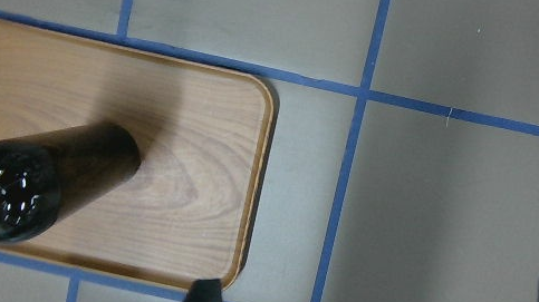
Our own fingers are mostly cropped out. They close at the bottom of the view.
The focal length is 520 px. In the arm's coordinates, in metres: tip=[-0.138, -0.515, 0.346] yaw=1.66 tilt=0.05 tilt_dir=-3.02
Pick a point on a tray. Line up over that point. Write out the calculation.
Tray: pixel (173, 227)
Spot straight below the gripper: (350, 142)
Offset right in the image ≈ -0.177 m
Offset up in the image ≈ -0.085 m
Image right, in the arm's axes = (cos(yaw), sin(yaw)) = (cos(1.66), sin(1.66)) = (-0.089, 0.996)
Image up, in the arm's axes = (-sin(yaw), cos(yaw)) = (-0.996, -0.089)
Move = offset right · image right + offset up · image up = -0.177 · (-0.089, 0.996) + (-0.085) · (-0.996, -0.089) = (0.100, -0.169) m
Goal = tip + move = (-0.138, -0.515) + (0.100, -0.169) = (-0.038, -0.684) m
Distance to move = √(0.100² + (-0.169)²) = 0.196 m
Lined up before moving (within 0.02 m)? 0.196 ≥ 0.02, so no
